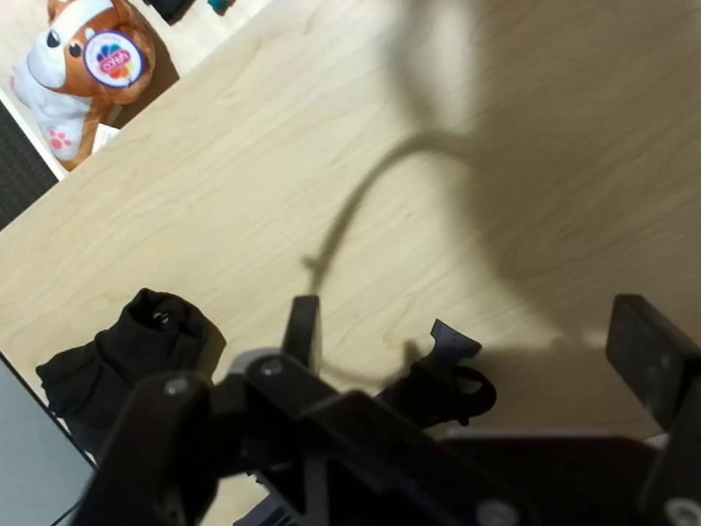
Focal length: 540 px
- What's the range from the camera to point (x=687, y=318) (mm)? Roughly is fine.
= 340
- closest to cam between point (x=35, y=260) and point (x=373, y=472)?
= point (x=373, y=472)
- What's the distance to point (x=580, y=246) from the camera position (mm)? Roughly is fine.
= 341
- Please compute the straight-line distance between point (x=158, y=229) and the crumpled black glove located at (x=124, y=357). Report lengths in mm. Roughly is fine.
= 92
